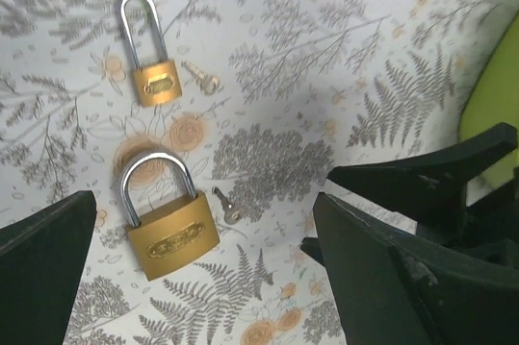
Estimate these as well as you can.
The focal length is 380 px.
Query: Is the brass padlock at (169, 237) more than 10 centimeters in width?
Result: No
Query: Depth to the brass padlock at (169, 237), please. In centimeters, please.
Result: That's 28.9 centimeters.
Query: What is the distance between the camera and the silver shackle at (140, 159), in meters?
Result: It's about 0.268 meters away.
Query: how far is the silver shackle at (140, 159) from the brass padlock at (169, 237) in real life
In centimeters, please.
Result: That's roughly 6.7 centimeters.
